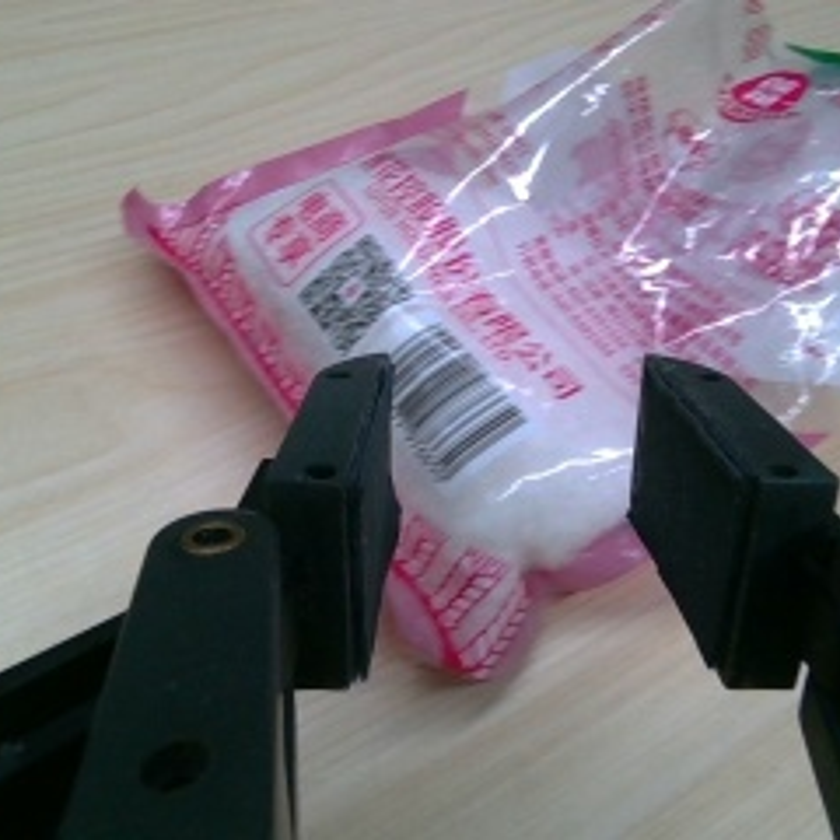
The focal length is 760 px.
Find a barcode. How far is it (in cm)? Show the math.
Pixel: (456, 414)
Opposite edges: (403, 343), (482, 450)
Apparent size = √((482 - 403)² + (450 - 343)²) = 133 px
Actual size ≈ 2.8 cm
Depth = focal length · actual size / apparent size = 760 · 2.8 / 133 = 16.0 cm
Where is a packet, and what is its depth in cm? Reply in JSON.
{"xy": [747, 204], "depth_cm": 19.1}
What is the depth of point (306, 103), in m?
0.263
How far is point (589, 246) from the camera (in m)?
0.186
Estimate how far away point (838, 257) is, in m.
0.178
